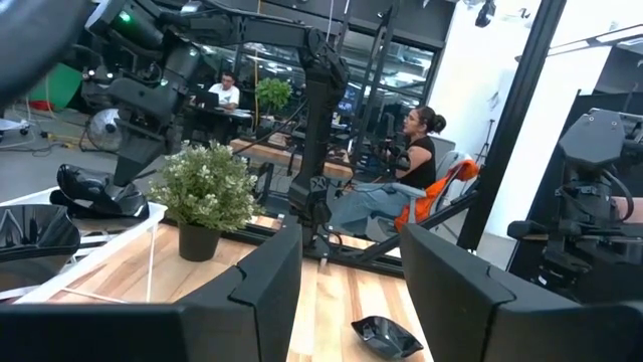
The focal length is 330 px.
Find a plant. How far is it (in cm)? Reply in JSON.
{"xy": [204, 189], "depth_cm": 54.5}
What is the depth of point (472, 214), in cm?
70.7
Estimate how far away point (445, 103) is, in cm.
352.0
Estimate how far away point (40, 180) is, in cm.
277.4
